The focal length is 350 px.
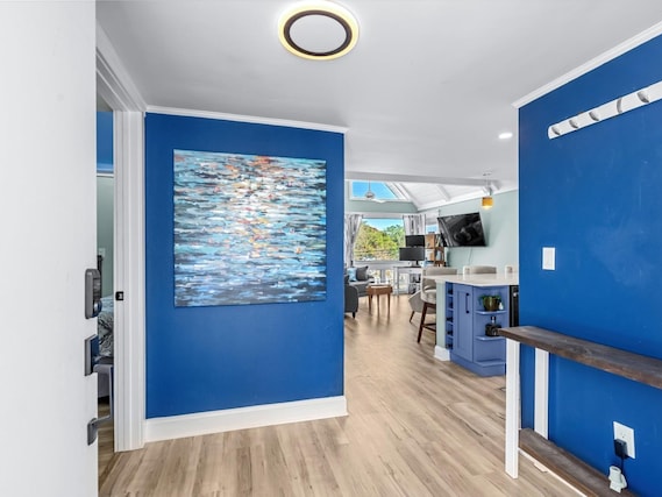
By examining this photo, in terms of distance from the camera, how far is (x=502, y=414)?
2.68 meters

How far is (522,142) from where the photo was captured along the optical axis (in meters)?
2.29

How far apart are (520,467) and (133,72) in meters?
3.21

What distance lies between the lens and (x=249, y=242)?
2536mm

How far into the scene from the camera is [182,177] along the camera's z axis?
2423 millimetres

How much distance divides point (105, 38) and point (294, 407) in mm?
2516

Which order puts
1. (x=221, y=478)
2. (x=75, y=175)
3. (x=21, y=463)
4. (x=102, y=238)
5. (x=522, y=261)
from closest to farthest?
(x=21, y=463) < (x=75, y=175) < (x=221, y=478) < (x=522, y=261) < (x=102, y=238)

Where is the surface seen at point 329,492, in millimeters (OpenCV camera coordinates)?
(-6, 1296, 1839)

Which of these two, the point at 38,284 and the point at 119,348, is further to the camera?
the point at 119,348

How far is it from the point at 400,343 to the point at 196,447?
9.96ft

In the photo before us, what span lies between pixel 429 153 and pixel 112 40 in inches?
117

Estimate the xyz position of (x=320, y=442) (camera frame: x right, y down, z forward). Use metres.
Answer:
(-0.07, 1.30, 2.32)

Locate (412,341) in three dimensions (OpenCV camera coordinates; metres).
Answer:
(1.13, 1.29, 4.81)

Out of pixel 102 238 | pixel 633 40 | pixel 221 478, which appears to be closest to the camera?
pixel 633 40

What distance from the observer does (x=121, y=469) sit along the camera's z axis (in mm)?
2056

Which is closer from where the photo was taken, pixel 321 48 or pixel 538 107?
pixel 321 48

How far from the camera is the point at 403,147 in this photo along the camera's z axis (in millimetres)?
3513

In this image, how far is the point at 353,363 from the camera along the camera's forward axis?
3.93 m

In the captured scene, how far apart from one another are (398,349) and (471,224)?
426 cm

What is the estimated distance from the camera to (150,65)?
6.11 feet

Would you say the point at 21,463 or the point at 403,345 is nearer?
the point at 21,463

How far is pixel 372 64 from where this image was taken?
184 cm

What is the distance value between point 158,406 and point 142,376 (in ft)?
0.83
